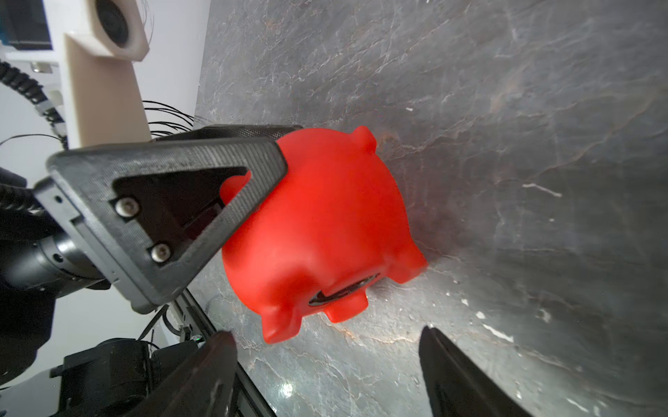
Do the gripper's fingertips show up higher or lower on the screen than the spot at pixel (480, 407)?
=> Higher
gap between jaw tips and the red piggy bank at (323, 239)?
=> Approximately 38 millimetres
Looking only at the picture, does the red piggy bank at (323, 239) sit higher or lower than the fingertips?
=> Higher
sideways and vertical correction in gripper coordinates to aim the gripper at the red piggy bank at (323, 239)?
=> Left: 2 millimetres, up: 33 millimetres
